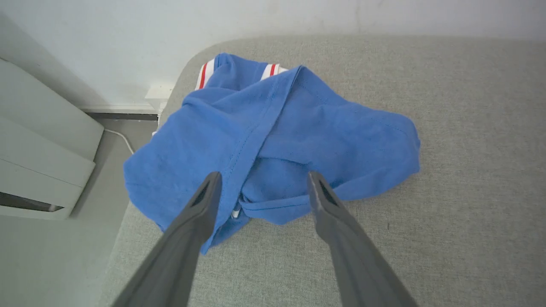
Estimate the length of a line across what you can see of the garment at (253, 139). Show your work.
True span: about 22.4 cm
Endpoints: (125, 184), (357, 104)
Span in the image = sqrt((357 - 125)^2 + (184 - 104)^2) = 245 px
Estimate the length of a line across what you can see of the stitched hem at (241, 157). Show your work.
True span: about 1.7 cm
Endpoints: (233, 154), (253, 163)
Span in the image = sqrt((253 - 233)^2 + (163 - 154)^2) = 22 px
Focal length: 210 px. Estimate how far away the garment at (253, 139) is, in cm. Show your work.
Distance = focal length * true span / span in the image = 210 * 22.4 / 245 = 19.2 cm
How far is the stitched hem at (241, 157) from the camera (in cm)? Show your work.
Distance = focal length * true span / span in the image = 210 * 1.7 / 22 = 16.2 cm
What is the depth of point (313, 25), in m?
0.384
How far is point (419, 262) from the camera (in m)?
0.151
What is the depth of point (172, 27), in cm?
42.7
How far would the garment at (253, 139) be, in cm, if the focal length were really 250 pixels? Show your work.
Distance = focal length * true span / span in the image = 250 * 22.4 / 245 = 22.9 cm
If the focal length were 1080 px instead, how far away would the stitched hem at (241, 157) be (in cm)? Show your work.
Distance = focal length * true span / span in the image = 1080 * 1.7 / 22 = 83.5 cm
